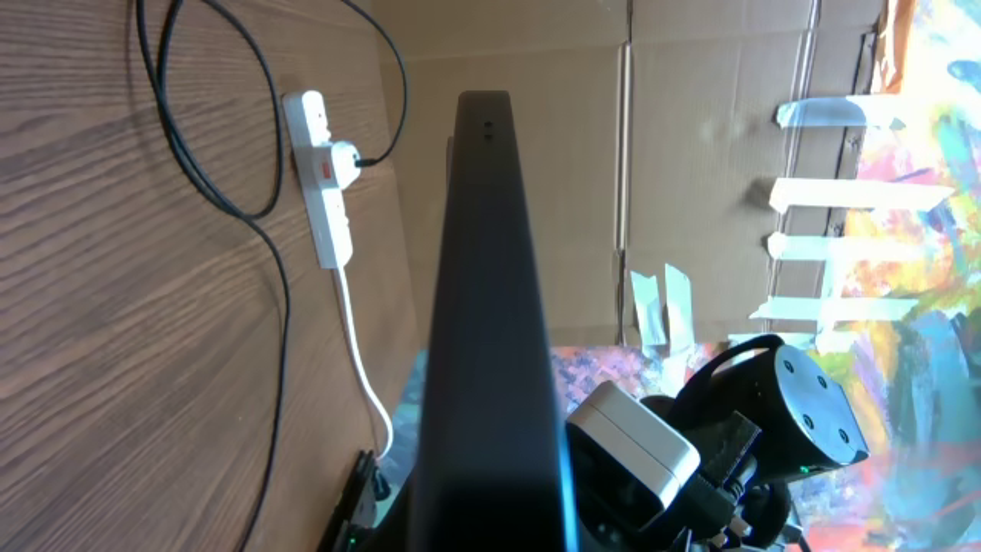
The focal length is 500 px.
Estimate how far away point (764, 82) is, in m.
0.869
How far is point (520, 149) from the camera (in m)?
0.942
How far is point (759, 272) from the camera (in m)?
1.004
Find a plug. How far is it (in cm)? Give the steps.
Location: (325, 158)
Edges: (312, 90), (349, 258)
Apparent size = √((349 − 312)² + (258 − 90)²) = 172 px
Physical size ≈ 20.4 cm
Distance = focal length × physical size ÷ apparent size = 500 × 20.4 ÷ 172 = 59.3 cm
